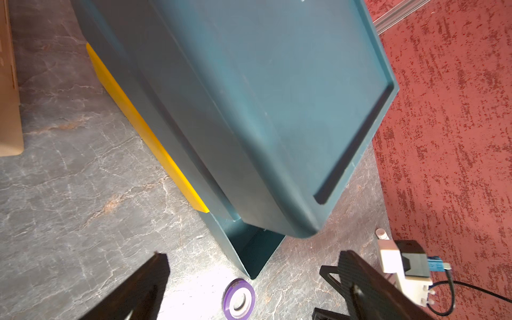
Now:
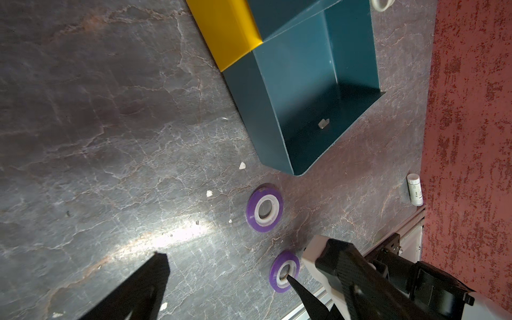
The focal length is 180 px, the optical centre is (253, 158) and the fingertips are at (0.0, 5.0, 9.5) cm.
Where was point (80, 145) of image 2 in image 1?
[96, 289]
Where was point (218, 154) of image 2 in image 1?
[196, 266]
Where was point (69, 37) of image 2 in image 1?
[95, 219]
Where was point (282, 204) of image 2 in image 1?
[254, 293]
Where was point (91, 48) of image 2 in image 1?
[108, 221]
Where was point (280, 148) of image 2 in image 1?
[238, 260]
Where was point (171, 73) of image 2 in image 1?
[159, 218]
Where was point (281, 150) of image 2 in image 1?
[238, 262]
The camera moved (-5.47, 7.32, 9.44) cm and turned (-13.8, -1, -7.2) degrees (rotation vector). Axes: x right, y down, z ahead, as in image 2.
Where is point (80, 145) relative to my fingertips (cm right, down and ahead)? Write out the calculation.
Match in image 1: (96, 289)
Lens distortion: small, but non-square pixels can throw off triangulation
Estimated depth ≈ 13.8 cm
Right of the camera ≈ -13.4 cm
Down from the camera ≈ -0.9 cm
Offset = (right, down, depth) - fingertips = (-13.4, -0.9, 13.8) - (0.0, 5.0, 9.5) = (-13.4, -5.9, 4.3) cm
Between the fingers? no
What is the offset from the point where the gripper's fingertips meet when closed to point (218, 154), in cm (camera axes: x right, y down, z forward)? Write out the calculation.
Match in image 1: (196, 266)
Lens distortion: small, but non-square pixels can throw off triangulation
Estimated depth ≈ 19.9 cm
Right of the camera = (x - centre x) × depth / focal length = (218 - 253) × 19.9 / 180 = -3.9 cm
Down from the camera = (y - centre y) × depth / focal length = (154 - 158) × 19.9 / 180 = -0.4 cm
Offset = (right, down, depth) - fingertips = (-3.9, -0.4, 19.9) - (0.0, 5.0, 9.5) = (-3.9, -5.4, 10.4) cm
Between the fingers? no
